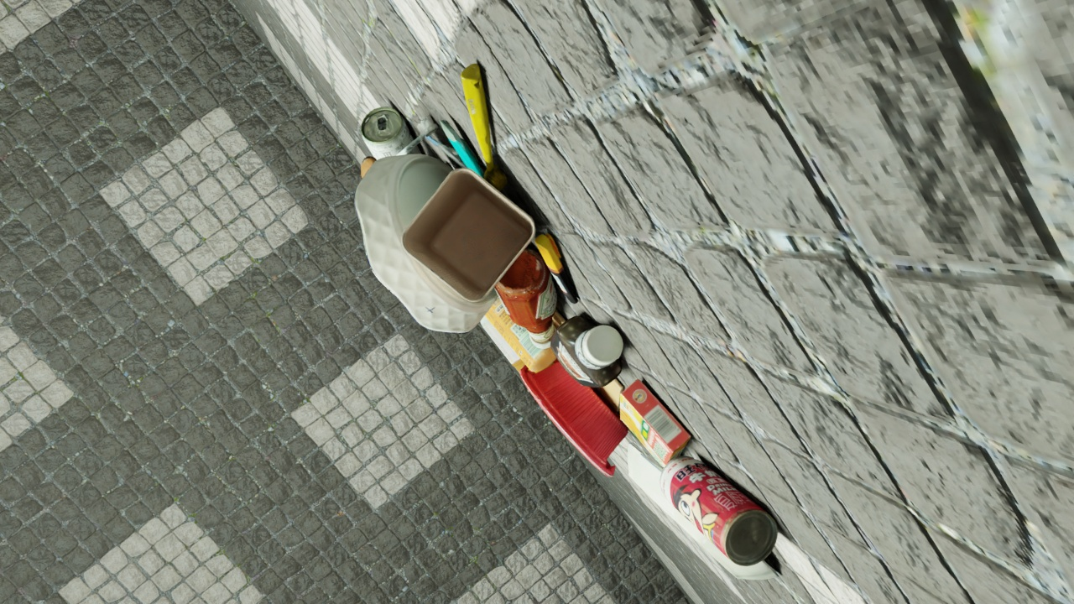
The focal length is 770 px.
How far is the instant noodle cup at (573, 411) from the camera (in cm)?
105.9
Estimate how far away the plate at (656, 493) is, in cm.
91.2
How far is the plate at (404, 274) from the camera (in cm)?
82.2
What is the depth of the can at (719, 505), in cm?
72.9
